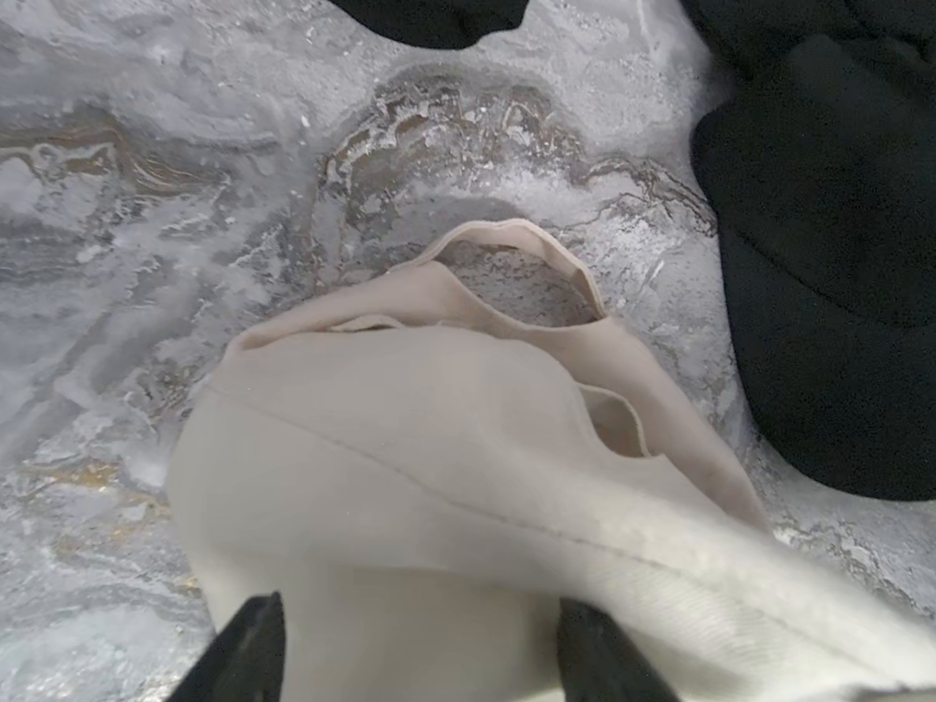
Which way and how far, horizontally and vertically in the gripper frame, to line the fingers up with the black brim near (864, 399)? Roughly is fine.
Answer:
Right: 22 cm and down: 6 cm.
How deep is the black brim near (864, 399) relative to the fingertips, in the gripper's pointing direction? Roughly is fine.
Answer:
Approximately 15 cm.
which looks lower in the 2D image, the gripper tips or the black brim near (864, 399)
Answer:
The gripper tips.
